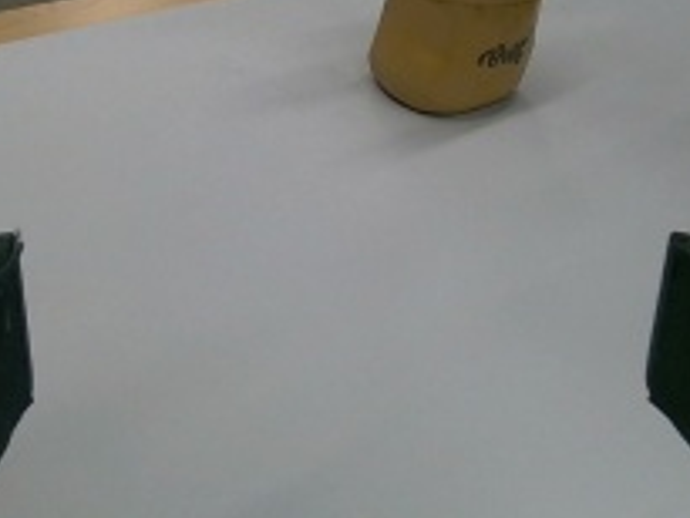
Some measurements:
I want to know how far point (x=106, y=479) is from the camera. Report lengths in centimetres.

20.5 centimetres.

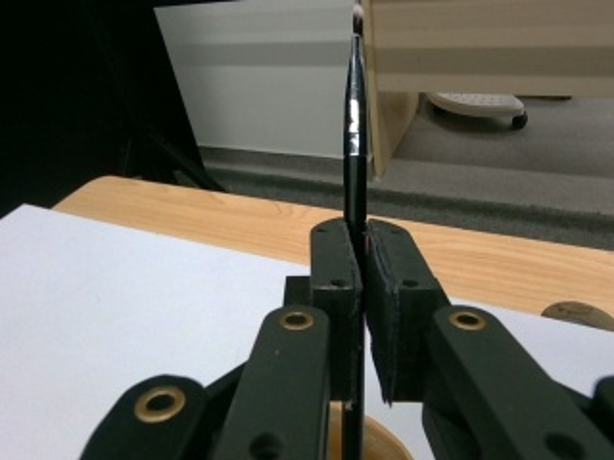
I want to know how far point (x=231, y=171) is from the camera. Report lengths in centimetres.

173.2 centimetres.

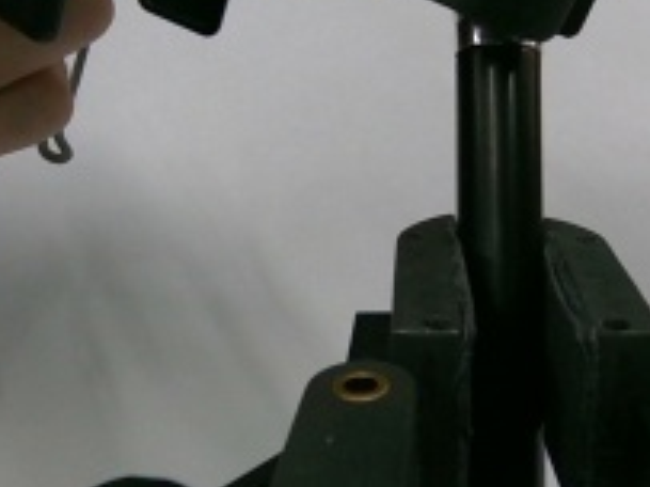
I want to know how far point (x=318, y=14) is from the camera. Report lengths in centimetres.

40.2 centimetres.

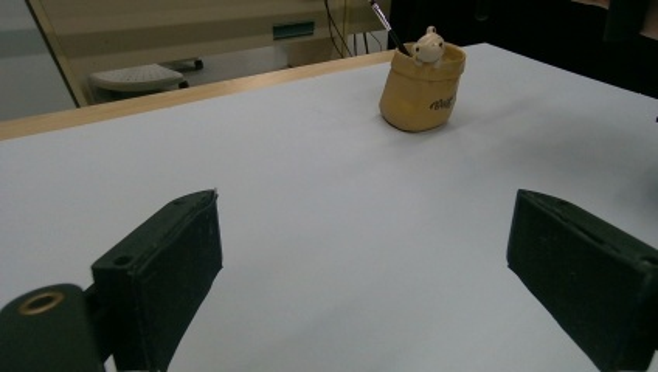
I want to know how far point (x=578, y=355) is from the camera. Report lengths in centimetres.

18.7 centimetres.

